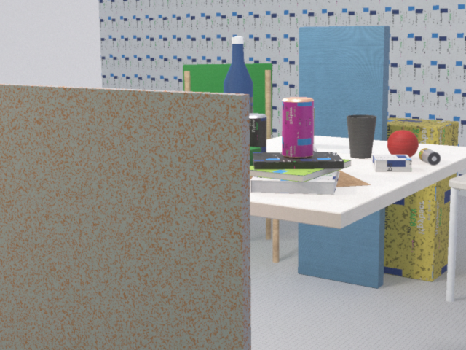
the can seen at <298, 127> tip-to-tip length: 0.4 ft
camera proximity the can seen at <298, 127> vs the cup seen at <361, 135>: the can
the book seen at <290, 163> depth estimate: 5.1 ft
the can seen at <298, 127> width: 0.2 ft
the battery seen at <429, 156> distance from viewpoint: 5.9 ft
